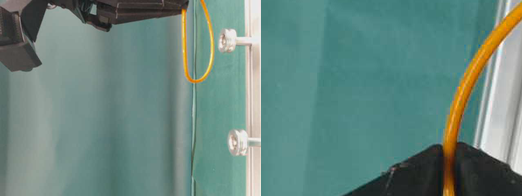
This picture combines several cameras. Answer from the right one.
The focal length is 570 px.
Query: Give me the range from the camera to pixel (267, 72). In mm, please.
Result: Measured from the camera, pixel (267, 72) is 311 millimetres away.
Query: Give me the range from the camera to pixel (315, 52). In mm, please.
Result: Measured from the camera, pixel (315, 52) is 308 millimetres away.
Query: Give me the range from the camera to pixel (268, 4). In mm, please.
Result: Measured from the camera, pixel (268, 4) is 304 millimetres away.
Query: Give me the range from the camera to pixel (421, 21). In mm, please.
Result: Measured from the camera, pixel (421, 21) is 304 millimetres away.
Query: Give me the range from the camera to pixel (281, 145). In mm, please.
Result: Measured from the camera, pixel (281, 145) is 318 millimetres away.
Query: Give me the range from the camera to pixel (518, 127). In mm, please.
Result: Measured from the camera, pixel (518, 127) is 284 millimetres away.
